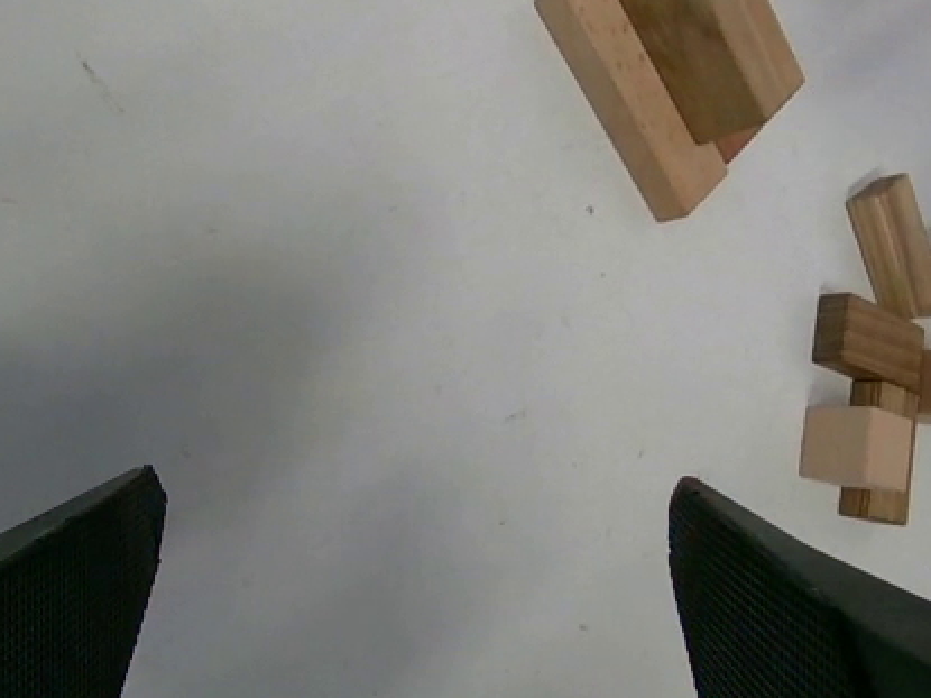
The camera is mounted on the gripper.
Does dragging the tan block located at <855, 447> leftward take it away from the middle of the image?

No

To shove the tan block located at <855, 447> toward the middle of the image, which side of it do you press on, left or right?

Right

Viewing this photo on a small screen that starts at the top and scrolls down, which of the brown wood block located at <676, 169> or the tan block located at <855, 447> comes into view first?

The brown wood block

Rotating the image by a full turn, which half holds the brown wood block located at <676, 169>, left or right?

Right

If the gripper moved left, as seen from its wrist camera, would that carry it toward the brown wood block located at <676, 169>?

No

